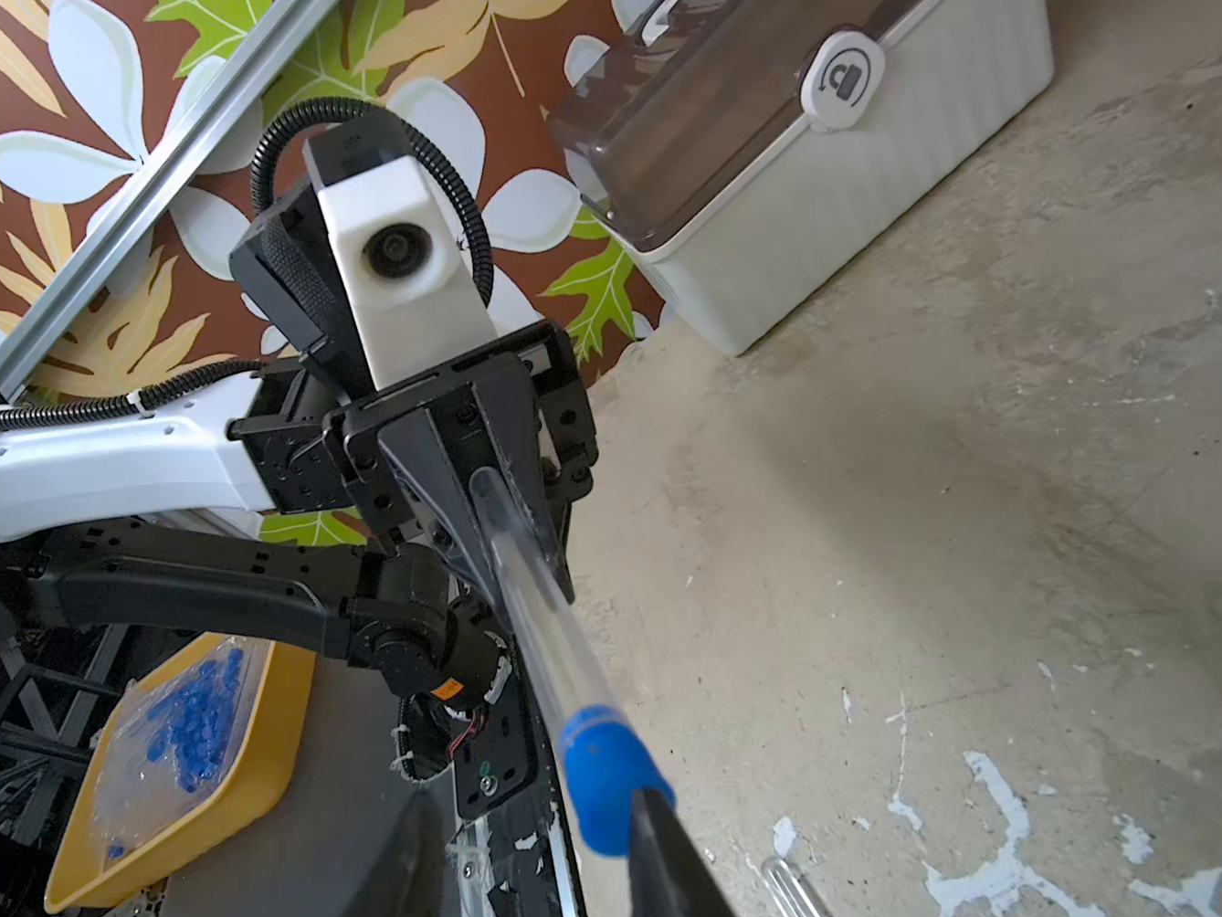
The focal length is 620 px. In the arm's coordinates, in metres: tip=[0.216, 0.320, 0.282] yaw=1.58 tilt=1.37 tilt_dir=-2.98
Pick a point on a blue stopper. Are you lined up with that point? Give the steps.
Blue stopper: pixel (605, 781)
Spot straight below the gripper: (567, 842)
Error right in the image: about 0.010 m
Error up in the image: about 0.006 m
Image right, in the arm's axes = (cos(yaw), sin(yaw)) = (cos(1.58), sin(1.58)) = (-0.009, 1.000)
Image up, in the arm's axes = (-sin(yaw), cos(yaw)) = (-1.000, -0.009)
Move = error right * image right + error up * image up = 0.010 * (-0.009, 1.000) + 0.006 * (-1.000, -0.009) = (-0.006, 0.010) m
New position = tip + move = (0.216, 0.320) + (-0.006, 0.010) = (0.210, 0.330) m
Distance to move = sqrt((-0.006)^2 + 0.010^2) = 0.012 m
Lined up (within 0.02 m)? 0.012 < 0.02, so yes
